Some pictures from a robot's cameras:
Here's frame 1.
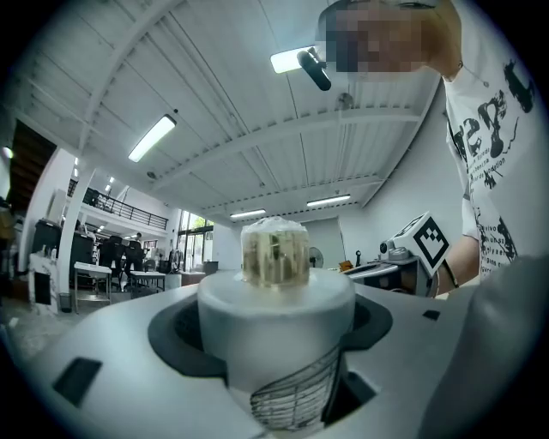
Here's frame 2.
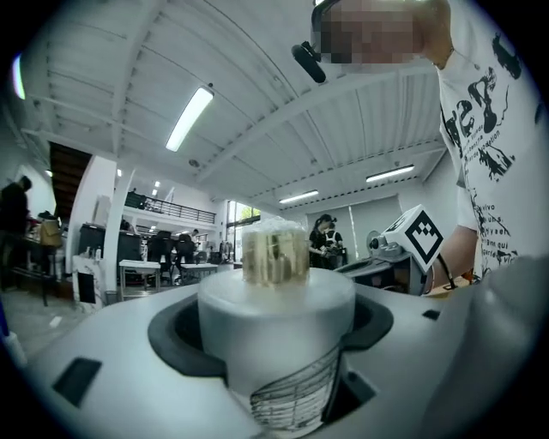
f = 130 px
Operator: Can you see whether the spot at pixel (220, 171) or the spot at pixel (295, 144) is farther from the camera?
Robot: the spot at pixel (220, 171)
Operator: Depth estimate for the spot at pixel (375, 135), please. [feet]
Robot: 5.8 feet
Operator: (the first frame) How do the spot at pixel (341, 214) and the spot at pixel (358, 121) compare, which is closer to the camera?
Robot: the spot at pixel (358, 121)
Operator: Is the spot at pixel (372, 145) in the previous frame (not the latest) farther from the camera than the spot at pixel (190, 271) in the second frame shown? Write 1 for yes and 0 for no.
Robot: 0
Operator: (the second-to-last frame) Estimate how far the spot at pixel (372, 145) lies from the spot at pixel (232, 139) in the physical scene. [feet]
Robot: 8.9 feet
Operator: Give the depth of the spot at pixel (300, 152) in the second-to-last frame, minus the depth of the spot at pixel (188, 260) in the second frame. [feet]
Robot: -1.2 feet
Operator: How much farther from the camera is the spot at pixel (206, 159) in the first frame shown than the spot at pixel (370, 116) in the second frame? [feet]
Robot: 2.2 feet
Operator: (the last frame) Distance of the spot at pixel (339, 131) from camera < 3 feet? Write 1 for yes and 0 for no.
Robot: 0
